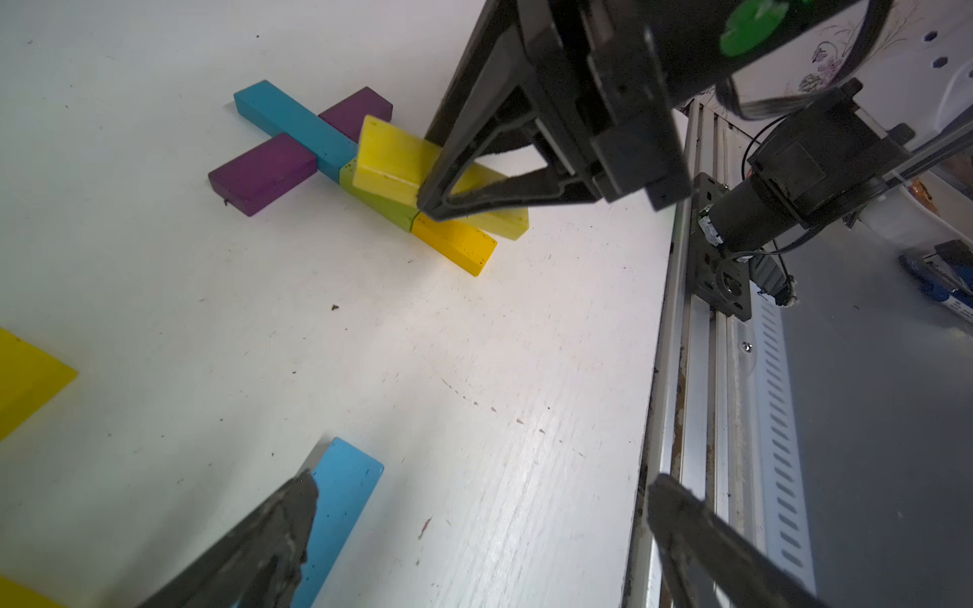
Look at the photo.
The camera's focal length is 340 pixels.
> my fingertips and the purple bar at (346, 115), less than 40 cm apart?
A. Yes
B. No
A. Yes
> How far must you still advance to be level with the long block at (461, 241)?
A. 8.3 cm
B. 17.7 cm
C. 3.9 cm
B. 17.7 cm
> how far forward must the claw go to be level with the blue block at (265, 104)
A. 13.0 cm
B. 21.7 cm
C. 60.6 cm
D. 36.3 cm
B. 21.7 cm
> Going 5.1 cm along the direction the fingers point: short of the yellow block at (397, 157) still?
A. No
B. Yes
B. Yes
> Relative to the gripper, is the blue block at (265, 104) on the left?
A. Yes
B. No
A. Yes
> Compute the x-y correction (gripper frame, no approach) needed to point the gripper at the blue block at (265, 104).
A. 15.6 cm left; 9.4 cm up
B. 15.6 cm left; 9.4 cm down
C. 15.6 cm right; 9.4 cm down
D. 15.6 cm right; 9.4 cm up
A. 15.6 cm left; 9.4 cm up
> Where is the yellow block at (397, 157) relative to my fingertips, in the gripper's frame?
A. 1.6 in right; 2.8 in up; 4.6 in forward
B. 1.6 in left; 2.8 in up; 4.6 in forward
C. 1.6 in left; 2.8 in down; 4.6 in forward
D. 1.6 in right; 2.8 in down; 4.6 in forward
B. 1.6 in left; 2.8 in up; 4.6 in forward
